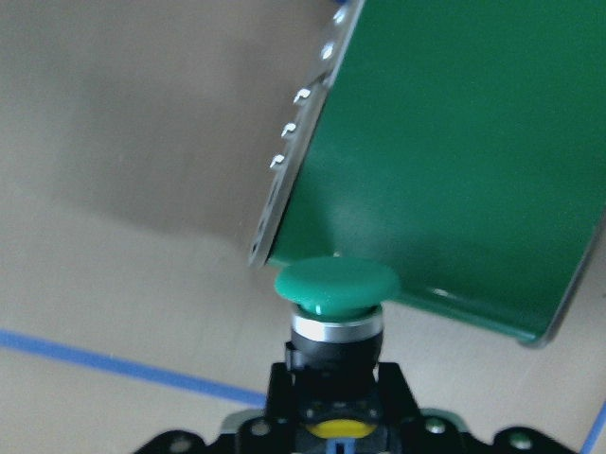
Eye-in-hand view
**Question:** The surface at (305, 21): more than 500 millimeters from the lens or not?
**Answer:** No.

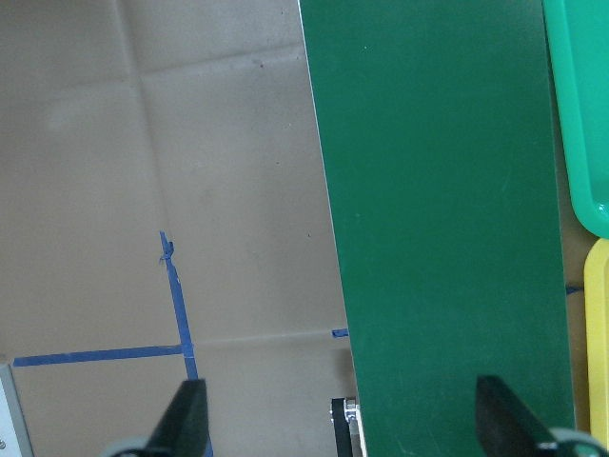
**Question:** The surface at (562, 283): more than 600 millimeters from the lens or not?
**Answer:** No.

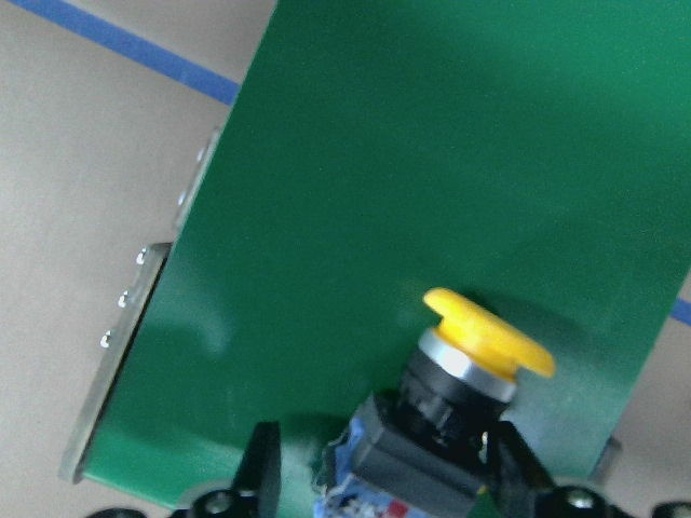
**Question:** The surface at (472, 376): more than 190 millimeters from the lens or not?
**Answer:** No.

